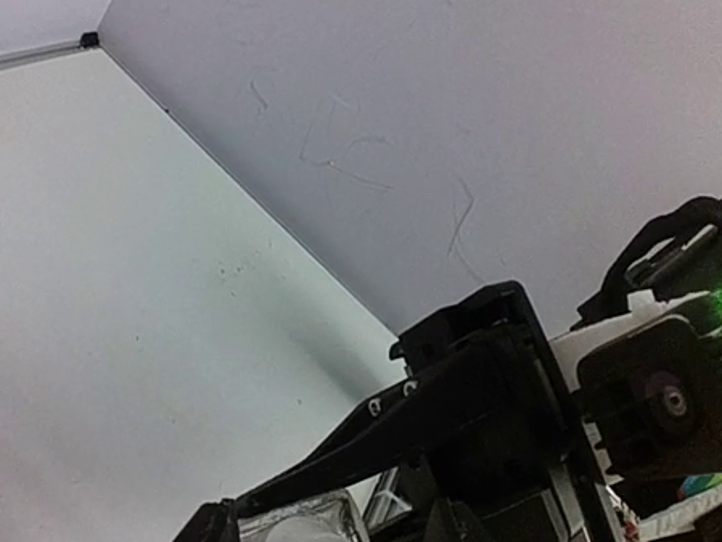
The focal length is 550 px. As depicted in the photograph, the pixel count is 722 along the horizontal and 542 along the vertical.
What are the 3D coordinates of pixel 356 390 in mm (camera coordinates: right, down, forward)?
(-6, 150, 681)

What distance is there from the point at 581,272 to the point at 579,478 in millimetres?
594

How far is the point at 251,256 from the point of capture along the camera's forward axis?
70.2cm

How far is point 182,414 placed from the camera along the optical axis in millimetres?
499

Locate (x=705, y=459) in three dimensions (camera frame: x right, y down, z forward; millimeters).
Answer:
(73, 40, 96)

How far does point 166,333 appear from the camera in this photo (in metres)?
0.542

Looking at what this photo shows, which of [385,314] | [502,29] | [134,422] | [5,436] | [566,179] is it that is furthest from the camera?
[385,314]

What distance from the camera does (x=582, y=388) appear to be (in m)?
0.130

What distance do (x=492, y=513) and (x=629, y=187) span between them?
60.6 centimetres

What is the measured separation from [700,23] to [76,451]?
0.790m

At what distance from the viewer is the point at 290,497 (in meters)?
0.130

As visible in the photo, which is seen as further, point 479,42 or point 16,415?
point 479,42

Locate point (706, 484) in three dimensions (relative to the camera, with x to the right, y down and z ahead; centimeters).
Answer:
(90.7, 56.7, 117.1)

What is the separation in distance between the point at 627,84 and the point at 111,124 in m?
0.668

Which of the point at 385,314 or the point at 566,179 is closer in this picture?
the point at 566,179

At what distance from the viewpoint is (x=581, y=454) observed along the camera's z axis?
159 mm

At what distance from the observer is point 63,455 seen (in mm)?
392

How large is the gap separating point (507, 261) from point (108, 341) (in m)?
0.510

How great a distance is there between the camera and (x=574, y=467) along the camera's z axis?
0.157m

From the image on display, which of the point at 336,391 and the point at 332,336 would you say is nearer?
the point at 336,391

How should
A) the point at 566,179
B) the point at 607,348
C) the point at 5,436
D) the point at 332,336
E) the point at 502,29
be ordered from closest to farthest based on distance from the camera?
the point at 607,348, the point at 5,436, the point at 502,29, the point at 566,179, the point at 332,336

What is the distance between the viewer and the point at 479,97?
650 mm

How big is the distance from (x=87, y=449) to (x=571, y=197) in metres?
0.615
